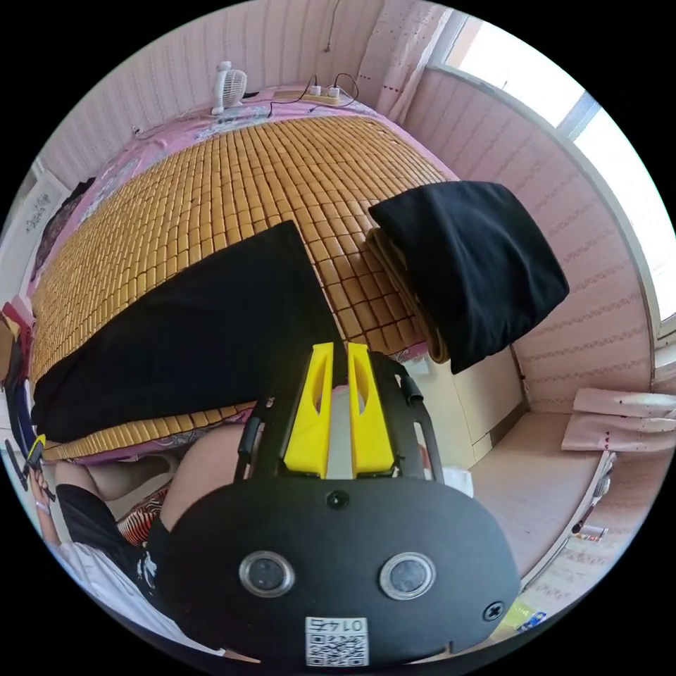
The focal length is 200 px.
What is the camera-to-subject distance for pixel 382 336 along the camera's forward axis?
0.281m

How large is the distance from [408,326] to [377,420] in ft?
0.797

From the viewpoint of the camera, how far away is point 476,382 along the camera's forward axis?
967mm

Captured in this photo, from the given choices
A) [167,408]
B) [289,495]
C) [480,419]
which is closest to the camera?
[289,495]

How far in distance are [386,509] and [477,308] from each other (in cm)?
25.8

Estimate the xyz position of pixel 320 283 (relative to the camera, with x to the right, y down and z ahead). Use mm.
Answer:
(-23, -91, 286)

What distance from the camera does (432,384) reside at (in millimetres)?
925

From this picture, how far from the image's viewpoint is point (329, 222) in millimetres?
312

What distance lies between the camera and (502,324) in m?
0.232

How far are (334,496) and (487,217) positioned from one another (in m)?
0.398

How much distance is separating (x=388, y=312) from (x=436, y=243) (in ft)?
0.397

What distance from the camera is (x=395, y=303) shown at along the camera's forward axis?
0.957 ft

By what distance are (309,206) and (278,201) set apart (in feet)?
0.208

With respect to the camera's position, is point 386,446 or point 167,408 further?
point 167,408

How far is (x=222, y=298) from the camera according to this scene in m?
0.251

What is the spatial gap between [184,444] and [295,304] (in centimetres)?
30.3

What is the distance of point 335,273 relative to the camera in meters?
0.291

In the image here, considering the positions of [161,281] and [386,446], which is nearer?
[386,446]

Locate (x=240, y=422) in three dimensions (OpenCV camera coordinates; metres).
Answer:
(-0.136, 0.112, 0.251)

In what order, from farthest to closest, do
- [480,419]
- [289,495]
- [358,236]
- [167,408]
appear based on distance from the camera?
[480,419] > [358,236] > [167,408] > [289,495]

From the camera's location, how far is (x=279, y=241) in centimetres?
27.7

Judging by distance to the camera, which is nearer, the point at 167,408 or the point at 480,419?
the point at 167,408

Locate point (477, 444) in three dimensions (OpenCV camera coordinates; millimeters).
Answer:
(833, 588, 898)
